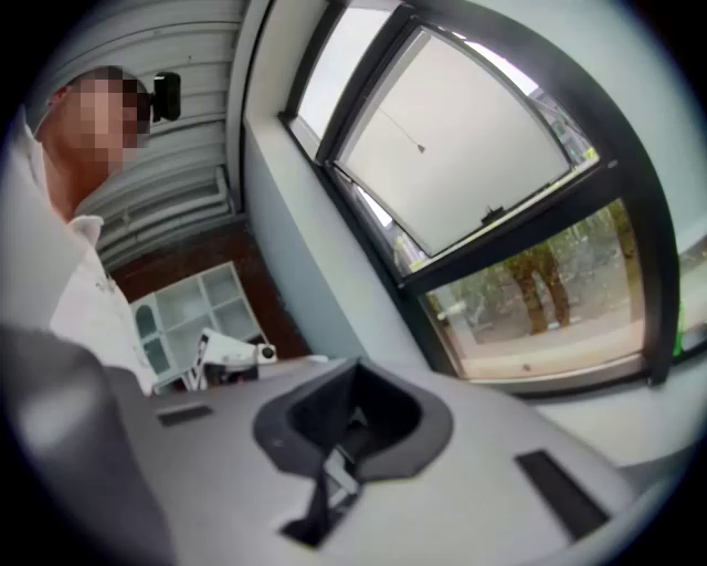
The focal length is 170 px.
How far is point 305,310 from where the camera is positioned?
105.6cm

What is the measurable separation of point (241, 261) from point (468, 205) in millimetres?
1964

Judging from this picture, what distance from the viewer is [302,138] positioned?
0.831 meters

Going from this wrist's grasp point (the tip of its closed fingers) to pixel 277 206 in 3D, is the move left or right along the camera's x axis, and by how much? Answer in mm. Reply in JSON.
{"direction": "left", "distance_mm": 387}

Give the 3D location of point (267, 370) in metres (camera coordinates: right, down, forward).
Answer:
(-0.064, 0.068, 0.105)

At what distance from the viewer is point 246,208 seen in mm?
1623

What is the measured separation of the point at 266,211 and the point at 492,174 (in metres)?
1.219

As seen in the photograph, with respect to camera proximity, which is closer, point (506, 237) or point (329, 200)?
point (506, 237)

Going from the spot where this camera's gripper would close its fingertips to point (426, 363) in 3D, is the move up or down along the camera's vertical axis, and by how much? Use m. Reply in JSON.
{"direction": "down", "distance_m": 0.357}

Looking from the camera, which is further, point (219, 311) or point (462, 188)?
point (219, 311)

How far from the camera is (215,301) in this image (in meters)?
1.247

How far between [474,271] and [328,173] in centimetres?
81.8

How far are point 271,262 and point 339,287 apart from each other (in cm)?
104.3

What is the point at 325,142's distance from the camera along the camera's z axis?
0.693m

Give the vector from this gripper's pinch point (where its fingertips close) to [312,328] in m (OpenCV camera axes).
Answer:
(-0.299, 0.301, 1.020)

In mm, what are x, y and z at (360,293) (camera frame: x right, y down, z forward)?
(22, 62, 688)

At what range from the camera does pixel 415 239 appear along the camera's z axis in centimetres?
87.5

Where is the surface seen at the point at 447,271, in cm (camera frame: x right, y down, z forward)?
(32.4, -2.5, 54.1)

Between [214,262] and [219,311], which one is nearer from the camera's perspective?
[219,311]

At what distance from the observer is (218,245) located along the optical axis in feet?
4.876

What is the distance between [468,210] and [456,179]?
0.498ft

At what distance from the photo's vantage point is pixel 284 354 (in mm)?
1444

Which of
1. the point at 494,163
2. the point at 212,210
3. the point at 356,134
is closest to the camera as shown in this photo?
the point at 494,163

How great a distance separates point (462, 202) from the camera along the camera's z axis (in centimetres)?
64.8

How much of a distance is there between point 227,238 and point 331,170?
4.992 feet

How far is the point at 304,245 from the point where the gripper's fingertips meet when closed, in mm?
632

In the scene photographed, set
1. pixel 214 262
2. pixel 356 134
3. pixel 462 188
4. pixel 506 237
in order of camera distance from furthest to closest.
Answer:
pixel 214 262 > pixel 356 134 > pixel 462 188 > pixel 506 237
